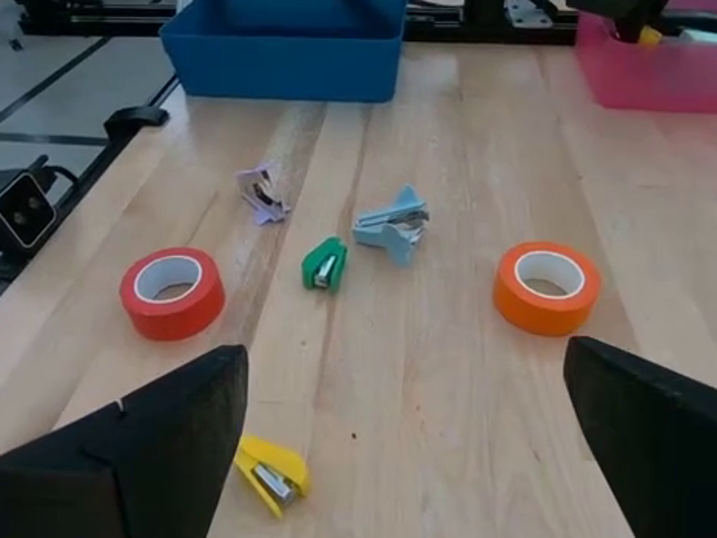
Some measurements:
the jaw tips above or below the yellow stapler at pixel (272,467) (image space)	above
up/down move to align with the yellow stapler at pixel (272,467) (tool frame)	down: 4.5 inches
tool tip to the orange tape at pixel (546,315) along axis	6.8 inches
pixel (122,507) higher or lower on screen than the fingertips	lower
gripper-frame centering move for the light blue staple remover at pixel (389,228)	right: 0.4 inches, then down: 1.5 inches
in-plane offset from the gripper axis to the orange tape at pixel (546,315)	right: 4.0 inches, then down: 2.8 inches
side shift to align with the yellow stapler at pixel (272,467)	left: 2.0 inches
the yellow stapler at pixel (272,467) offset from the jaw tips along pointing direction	3.7 inches
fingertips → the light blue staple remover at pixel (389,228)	9.5 inches
